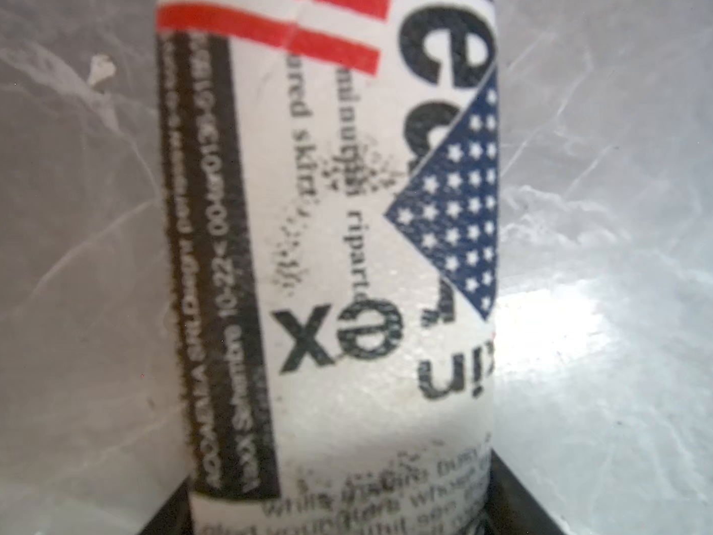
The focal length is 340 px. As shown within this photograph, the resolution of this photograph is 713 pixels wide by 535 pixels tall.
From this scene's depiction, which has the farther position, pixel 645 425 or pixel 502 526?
pixel 645 425

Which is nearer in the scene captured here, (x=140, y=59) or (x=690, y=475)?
(x=140, y=59)

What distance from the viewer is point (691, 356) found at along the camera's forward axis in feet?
0.311

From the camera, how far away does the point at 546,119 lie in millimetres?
84

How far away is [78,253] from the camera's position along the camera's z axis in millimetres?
88

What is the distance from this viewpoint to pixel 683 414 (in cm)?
9.8

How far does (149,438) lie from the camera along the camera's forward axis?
0.322 ft

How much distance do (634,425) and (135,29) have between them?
0.536ft

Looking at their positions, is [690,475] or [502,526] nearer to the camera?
[502,526]

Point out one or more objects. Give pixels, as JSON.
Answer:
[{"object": "white newsprint-printed case", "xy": [328, 273]}]

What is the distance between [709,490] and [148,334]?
0.166m

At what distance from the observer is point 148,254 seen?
0.291 feet

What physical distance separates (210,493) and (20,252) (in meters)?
0.081

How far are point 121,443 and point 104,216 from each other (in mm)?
61

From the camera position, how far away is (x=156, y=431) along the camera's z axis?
3.85 inches

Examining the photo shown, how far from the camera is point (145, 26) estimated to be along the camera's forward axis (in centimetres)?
7.9

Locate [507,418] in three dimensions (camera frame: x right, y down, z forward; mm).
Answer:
(42, 40, 97)

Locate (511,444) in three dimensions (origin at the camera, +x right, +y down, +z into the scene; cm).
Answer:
(4.4, 4.7, 9.9)
